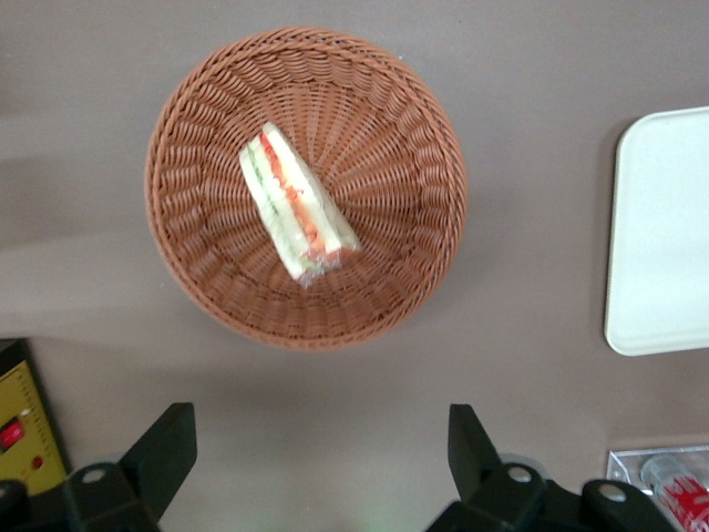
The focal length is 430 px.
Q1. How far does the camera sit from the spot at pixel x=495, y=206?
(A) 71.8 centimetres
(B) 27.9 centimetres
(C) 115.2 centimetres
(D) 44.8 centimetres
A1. D

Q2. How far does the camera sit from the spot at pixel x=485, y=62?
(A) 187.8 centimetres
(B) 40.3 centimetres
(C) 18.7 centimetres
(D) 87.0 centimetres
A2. B

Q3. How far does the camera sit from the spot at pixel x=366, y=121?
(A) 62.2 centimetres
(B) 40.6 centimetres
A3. B

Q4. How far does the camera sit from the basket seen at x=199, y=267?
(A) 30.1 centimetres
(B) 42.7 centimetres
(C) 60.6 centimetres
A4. B

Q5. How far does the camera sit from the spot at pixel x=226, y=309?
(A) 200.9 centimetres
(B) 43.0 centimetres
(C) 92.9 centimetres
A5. B

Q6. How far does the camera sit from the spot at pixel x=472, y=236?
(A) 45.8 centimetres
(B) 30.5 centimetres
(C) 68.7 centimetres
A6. A

